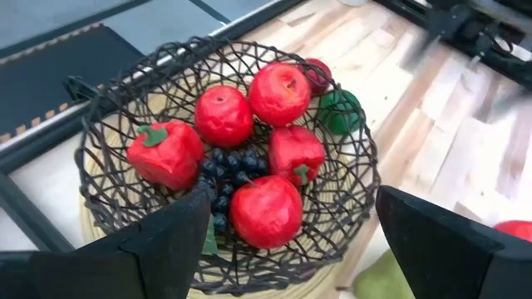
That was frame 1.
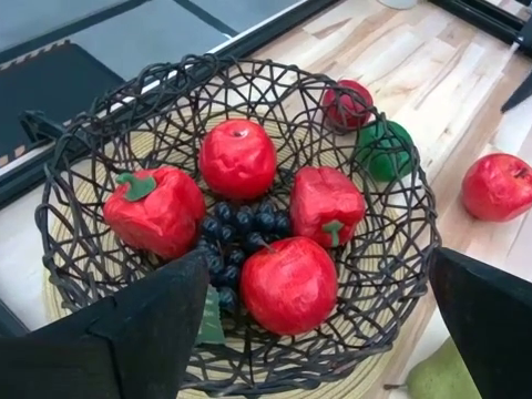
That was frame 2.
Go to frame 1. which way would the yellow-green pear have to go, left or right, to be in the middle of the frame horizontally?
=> Left.
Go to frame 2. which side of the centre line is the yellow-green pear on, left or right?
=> Right.
